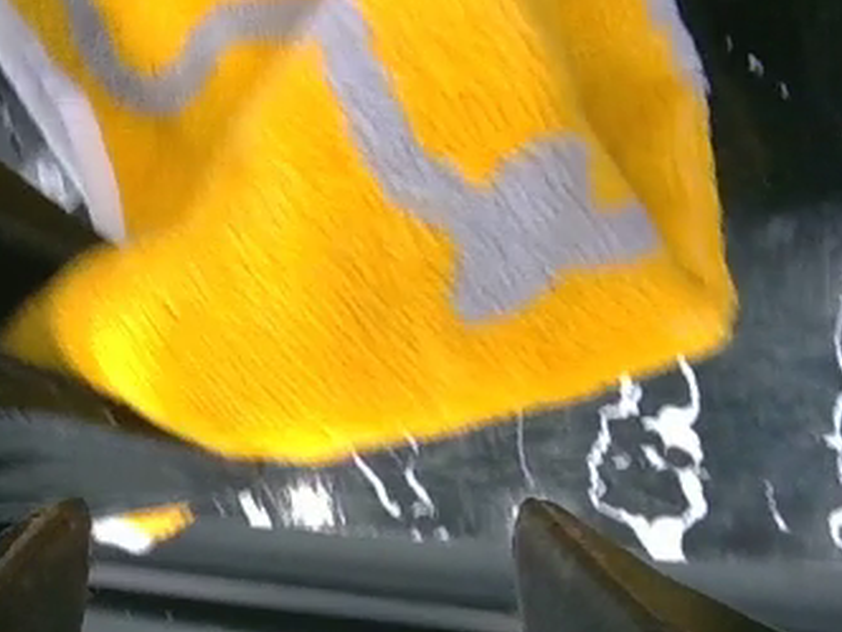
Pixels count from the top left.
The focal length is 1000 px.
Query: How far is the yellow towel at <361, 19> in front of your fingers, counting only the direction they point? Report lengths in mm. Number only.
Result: 38
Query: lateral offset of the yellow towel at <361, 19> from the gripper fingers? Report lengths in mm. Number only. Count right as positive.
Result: 8
